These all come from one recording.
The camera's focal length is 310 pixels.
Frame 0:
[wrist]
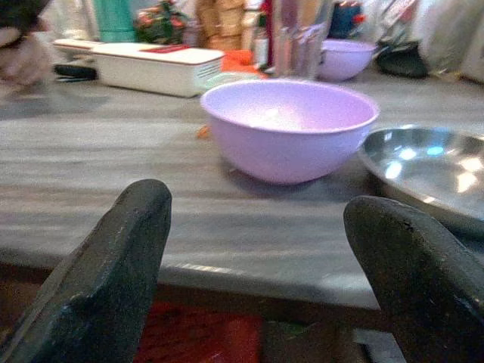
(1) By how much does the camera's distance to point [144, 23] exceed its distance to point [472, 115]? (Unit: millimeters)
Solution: Just about 195 mm.
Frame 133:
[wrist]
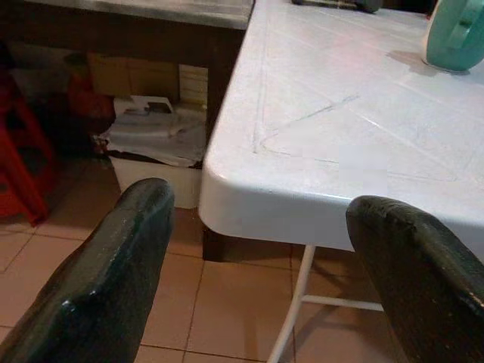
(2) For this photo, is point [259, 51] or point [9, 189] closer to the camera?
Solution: Point [259, 51] is closest.
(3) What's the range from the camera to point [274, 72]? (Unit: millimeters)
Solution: Its depth is about 294 mm.
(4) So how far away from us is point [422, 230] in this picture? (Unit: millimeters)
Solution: The camera is 72 mm from point [422, 230].
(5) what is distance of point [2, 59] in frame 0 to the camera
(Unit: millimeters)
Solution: 363 mm.
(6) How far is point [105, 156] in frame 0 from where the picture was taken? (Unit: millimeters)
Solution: Close to 298 mm.
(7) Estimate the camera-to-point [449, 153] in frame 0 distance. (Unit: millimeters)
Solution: Approximately 276 mm.
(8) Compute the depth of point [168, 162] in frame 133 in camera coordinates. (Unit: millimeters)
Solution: Maybe 983 mm.
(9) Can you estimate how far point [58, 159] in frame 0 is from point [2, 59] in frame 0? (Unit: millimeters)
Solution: It comes to 184 mm.
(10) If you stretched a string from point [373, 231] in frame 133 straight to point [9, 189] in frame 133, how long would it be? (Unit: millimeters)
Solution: It comes to 1096 mm.
